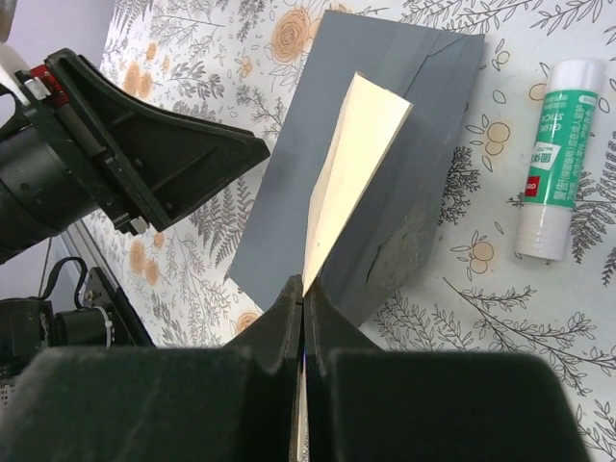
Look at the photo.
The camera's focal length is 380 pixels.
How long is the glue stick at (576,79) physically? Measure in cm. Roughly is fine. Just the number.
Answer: 8
